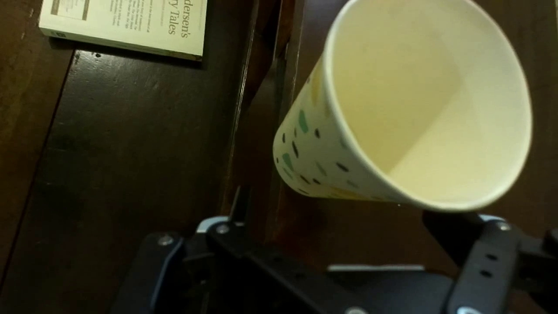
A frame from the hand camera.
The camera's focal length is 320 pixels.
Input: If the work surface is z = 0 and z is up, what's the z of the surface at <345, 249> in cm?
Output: About 26.2 centimetres.
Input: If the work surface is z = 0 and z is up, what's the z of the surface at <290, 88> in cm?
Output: About 26.0 centimetres.
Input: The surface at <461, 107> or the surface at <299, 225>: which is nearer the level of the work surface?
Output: The surface at <299, 225>.
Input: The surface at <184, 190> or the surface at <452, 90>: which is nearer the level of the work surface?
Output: The surface at <184, 190>.
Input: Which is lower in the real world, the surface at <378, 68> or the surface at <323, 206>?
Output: The surface at <323, 206>.
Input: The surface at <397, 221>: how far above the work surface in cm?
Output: About 26.1 centimetres.
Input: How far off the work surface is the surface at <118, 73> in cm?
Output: About 0.0 centimetres.
